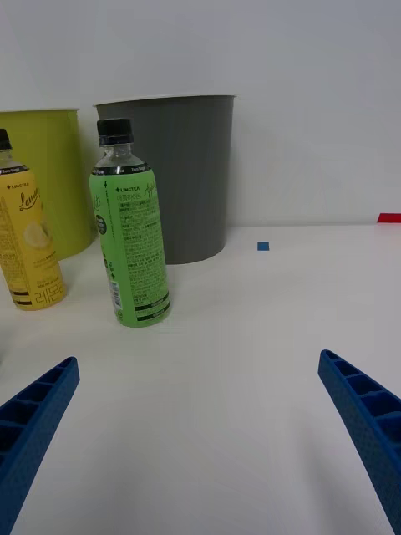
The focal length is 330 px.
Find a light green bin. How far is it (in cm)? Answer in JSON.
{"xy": [52, 167], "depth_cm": 48.6}
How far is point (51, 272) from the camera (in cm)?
40.1
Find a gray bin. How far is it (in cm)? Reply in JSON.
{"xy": [181, 171], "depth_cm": 43.7}
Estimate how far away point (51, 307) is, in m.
0.409
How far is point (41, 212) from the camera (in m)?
0.377
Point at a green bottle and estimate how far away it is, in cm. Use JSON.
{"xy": [130, 226], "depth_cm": 30.8}
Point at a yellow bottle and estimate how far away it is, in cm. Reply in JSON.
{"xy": [27, 238], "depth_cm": 36.7}
